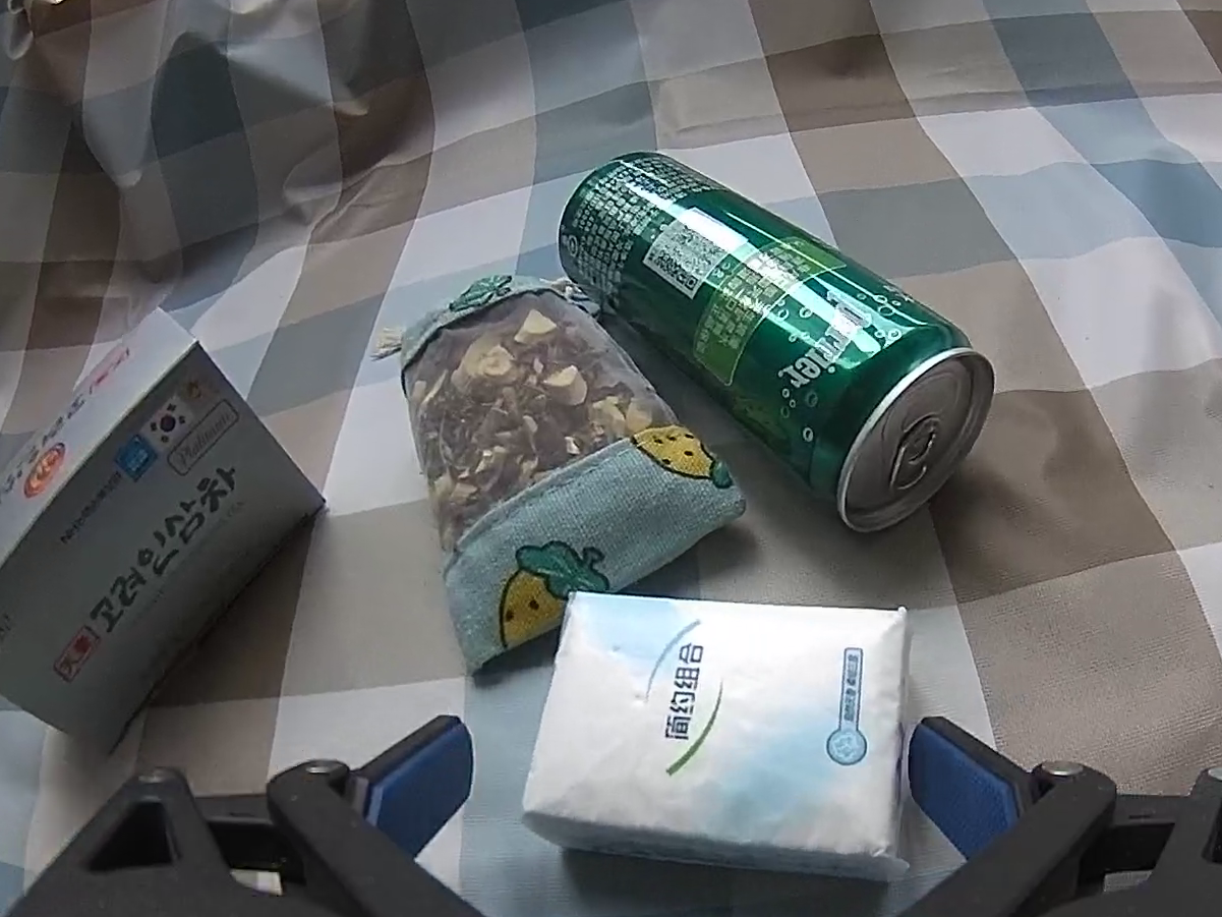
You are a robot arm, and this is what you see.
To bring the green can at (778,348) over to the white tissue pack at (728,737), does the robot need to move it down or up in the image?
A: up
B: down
B

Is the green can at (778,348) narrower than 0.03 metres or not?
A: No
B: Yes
A

